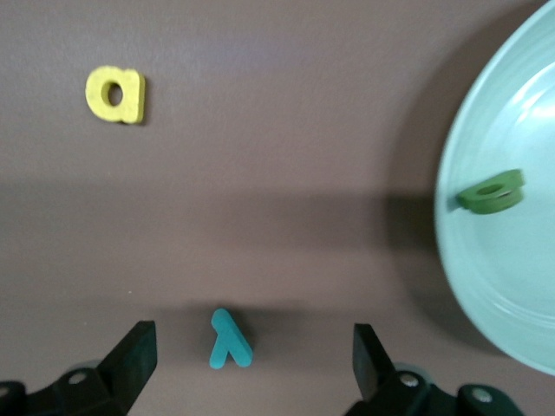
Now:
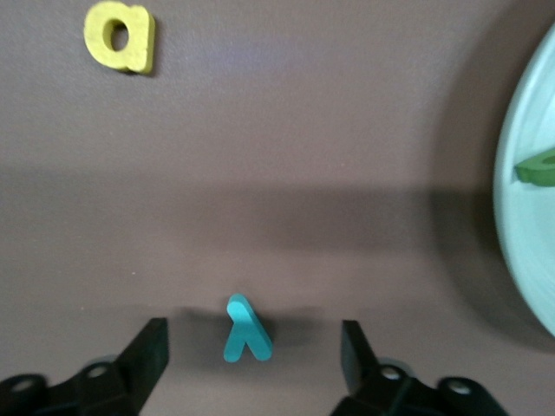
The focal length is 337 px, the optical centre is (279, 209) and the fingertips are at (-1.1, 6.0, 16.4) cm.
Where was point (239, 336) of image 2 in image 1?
[223, 346]
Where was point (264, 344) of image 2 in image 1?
[244, 352]
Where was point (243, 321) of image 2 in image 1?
[226, 332]
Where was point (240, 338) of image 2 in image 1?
[223, 347]
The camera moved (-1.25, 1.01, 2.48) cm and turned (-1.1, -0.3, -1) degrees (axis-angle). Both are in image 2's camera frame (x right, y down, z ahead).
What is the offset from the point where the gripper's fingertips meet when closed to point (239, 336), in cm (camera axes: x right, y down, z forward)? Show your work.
Match in image 1: (223, 346)
Lens distortion: small, but the parallax is too slight for a reliable depth
Estimated depth: about 16.1 cm
Right of the camera = (x - centre x) * depth / focal length = (239 - 279) * 16.1 / 337 = -1.9 cm
Down from the camera = (y - centre y) * depth / focal length = (336 - 209) * 16.1 / 337 = 6.1 cm
From the fingertips = (right, down, depth) - fingertips = (-1.9, 6.1, 16.1) - (-1.1, 6.0, 16.4) = (-0.8, 0.1, -0.3) cm
Would the fingertips close on that exact spot? yes
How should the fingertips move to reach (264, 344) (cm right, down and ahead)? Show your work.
Match in image 1: (244, 352)
Lens distortion: small
Corrected for the turn = (244, 352) rotated by (1.1, 0.3, 1) degrees = (244, 344)
Disparity in x = 244 - 264 = -20 px
Pixels from centre = 244 - 279 = -35 px
Depth = (focal length * move right - pixels from centre * move ahead) / disparity = (337 * (-1.25) - (-35) * 2.48) / (-20) = (-421.25 - (-86.8)) / (-20) = -334.45 / (-20) = 16.7 cm
Right of the camera = (x - centre x) * depth / focal length = (264 - 279) * 16.7 / 337 = -0.7 cm
Down from the camera = (y - centre y) * depth / focal length = (344 - 209) * 16.7 / 337 = 6.7 cm
From the fingertips = (right, down, depth) - fingertips = (-0.7, 6.7, 16.7) - (-1.1, 6.0, 16.4) = (0.4, 0.7, 0.3) cm
Would the fingertips close on that exact spot? yes
